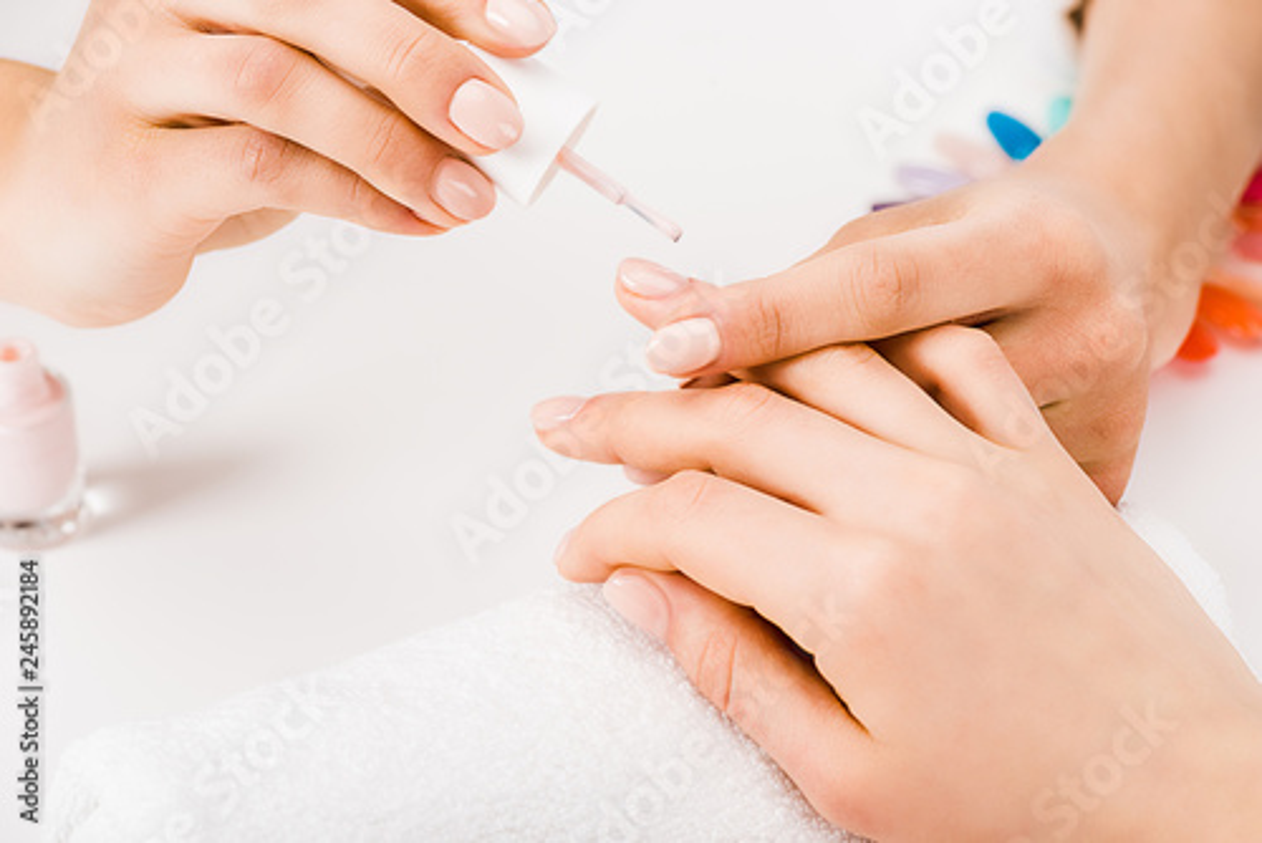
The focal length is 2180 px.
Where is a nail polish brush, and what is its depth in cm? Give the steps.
Pixel: (554, 142)
Edge pixels: (473, 49), (670, 238)
Apparent size = sqrt((670 - 473)^2 + (238 - 49)^2) = 273 px
Actual size ≈ 5.5 cm
Distance = focal length * actual size / apparent size = 2180 * 5.5 / 273 = 43.9 cm
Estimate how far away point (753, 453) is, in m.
0.43
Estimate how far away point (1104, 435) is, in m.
0.52
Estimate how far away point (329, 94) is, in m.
0.46
